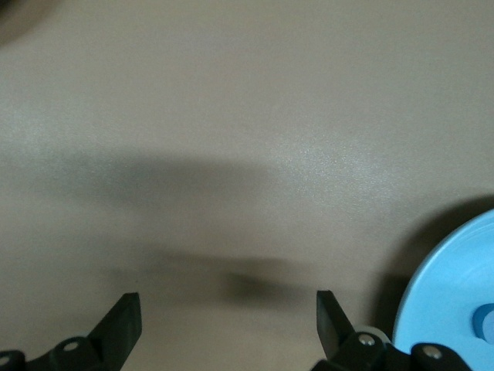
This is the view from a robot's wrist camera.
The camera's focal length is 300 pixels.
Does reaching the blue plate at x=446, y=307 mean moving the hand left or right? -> From what I can see, right.
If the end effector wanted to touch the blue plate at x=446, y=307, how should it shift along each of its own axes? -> Move the gripper 14.1cm to the right, 2.2cm down and 2.6cm forward.
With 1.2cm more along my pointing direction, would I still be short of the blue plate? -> yes
